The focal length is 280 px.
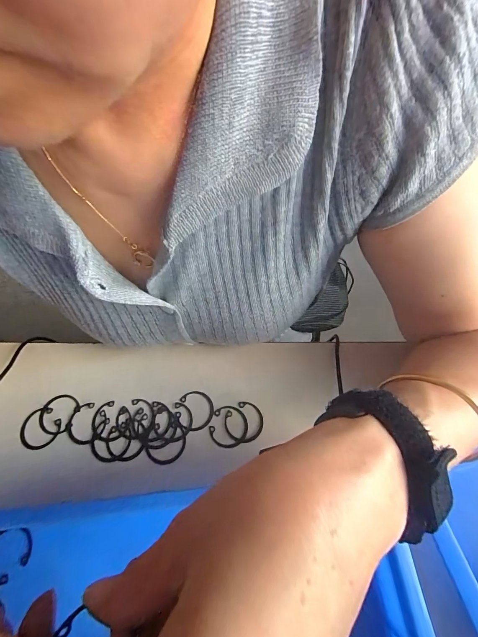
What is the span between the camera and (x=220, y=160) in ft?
0.442

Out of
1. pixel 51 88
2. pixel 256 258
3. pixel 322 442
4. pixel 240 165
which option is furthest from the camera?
pixel 256 258

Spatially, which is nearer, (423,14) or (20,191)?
(423,14)

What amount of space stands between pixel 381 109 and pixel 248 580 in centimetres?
18.9

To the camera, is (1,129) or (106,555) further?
(106,555)

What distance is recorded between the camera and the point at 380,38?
4.68 inches

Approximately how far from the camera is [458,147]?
14.2cm

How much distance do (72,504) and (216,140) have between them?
0.965ft

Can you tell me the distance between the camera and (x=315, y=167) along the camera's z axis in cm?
15.4

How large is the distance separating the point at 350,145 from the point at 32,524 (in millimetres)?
349

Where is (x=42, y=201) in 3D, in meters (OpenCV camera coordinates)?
(-0.105, -0.062, 0.148)

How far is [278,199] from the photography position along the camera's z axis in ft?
0.513

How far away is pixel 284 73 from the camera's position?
4.79 inches

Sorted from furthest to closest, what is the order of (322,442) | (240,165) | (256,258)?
1. (256,258)
2. (240,165)
3. (322,442)

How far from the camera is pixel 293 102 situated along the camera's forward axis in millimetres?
126

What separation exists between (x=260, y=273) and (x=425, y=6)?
0.140m

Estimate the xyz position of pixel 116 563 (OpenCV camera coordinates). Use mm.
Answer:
(-96, 191, 217)

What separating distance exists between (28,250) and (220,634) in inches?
8.70

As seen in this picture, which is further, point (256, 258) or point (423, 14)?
point (256, 258)

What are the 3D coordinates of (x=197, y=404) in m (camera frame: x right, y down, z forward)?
(-0.040, 0.083, 0.266)

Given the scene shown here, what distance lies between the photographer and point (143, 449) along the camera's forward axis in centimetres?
24.9

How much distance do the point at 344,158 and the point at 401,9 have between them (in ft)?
0.179

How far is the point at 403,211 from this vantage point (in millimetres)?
166
